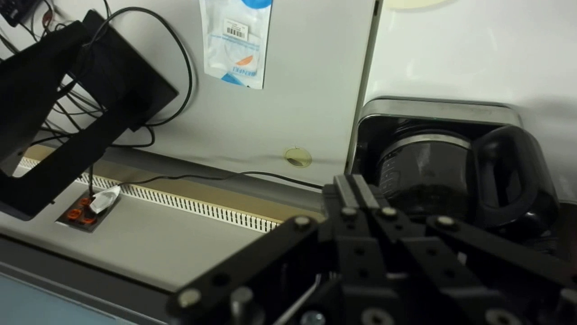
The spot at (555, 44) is 0.149m above the table.
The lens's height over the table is 0.568m.
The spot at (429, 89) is 0.145m above the table.
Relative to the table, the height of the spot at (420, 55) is 0.146m.
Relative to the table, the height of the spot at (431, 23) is 0.146m.
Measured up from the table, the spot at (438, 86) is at 0.145m.
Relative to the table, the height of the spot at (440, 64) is 0.146m.
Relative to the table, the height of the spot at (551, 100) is 0.150m.
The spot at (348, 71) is 0.000m above the table.
